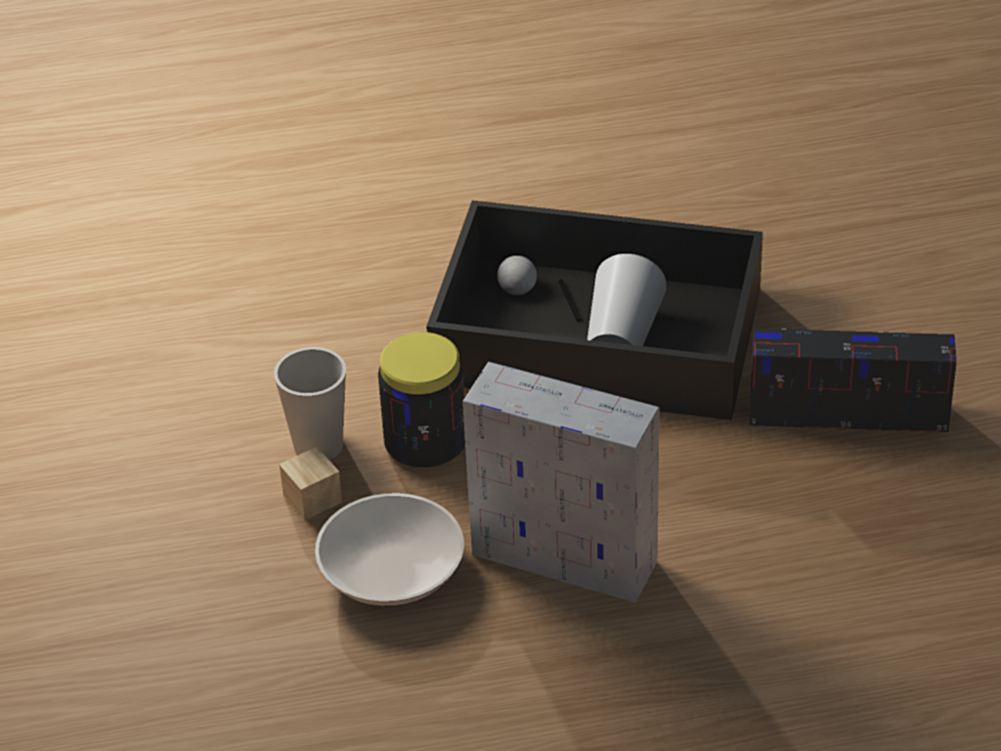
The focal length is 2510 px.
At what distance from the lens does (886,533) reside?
2309mm

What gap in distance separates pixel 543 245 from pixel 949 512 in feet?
1.717

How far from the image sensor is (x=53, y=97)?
286.3cm

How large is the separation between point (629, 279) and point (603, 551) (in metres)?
0.358

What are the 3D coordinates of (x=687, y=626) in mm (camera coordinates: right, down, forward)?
(166, 223, 2232)

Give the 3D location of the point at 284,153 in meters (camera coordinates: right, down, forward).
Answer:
(-0.238, -0.245, 2.770)

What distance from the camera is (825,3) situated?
2.950 meters

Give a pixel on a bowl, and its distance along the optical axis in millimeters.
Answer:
(389, 549), 2310 millimeters

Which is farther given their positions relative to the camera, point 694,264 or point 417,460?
point 694,264

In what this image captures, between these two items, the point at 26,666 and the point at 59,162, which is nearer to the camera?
the point at 26,666

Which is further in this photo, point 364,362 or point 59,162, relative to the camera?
point 59,162

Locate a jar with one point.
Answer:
(421, 400)

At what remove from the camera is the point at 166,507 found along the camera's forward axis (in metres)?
2.366

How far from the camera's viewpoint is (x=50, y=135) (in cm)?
280.9

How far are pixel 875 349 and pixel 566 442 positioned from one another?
36.9cm

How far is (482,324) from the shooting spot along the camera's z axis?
254.1 cm

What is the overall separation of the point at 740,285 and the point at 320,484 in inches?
20.14

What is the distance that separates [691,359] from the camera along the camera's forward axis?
238.6 centimetres

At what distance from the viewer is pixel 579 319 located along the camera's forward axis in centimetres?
253.6
